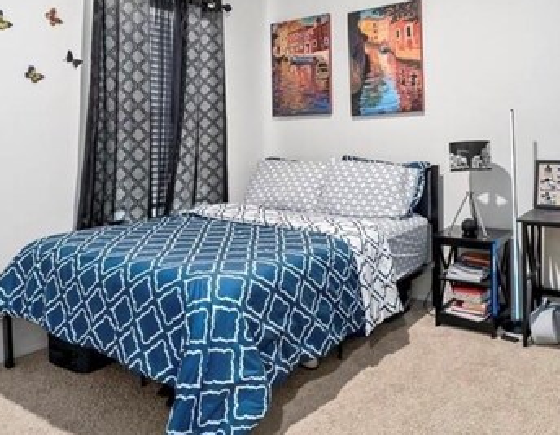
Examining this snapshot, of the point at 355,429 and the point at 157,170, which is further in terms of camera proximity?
the point at 157,170

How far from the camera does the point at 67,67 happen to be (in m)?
3.05

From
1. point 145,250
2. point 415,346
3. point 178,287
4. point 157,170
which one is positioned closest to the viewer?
point 178,287

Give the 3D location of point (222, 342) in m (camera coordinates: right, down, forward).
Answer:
(-0.19, 0.42, 1.89)

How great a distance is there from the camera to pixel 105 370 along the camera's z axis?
2.82 metres

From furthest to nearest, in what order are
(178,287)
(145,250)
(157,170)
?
(157,170) > (145,250) > (178,287)

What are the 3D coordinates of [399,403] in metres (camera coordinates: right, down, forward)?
(0.53, 0.80, 2.33)

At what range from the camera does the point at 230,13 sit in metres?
3.88

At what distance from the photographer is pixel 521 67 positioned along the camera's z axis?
9.86ft

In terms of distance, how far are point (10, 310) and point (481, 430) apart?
2.18 meters

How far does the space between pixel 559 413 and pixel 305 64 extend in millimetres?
2882

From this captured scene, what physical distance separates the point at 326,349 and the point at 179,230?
1.04m

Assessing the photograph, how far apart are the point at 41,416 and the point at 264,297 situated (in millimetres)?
1131

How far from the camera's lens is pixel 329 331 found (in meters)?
2.37

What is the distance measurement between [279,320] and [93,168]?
1.62 meters

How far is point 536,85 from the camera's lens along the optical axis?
2969 millimetres

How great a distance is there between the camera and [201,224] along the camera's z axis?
10.0 ft

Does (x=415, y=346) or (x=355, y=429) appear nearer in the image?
(x=355, y=429)

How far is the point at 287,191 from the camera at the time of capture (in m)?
3.71

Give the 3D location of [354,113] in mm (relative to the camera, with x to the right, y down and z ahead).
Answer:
(557, -782, 3773)

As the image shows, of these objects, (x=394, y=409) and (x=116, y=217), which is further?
(x=116, y=217)

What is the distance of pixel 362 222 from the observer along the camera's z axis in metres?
3.06

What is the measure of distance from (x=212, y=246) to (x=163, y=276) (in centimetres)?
43
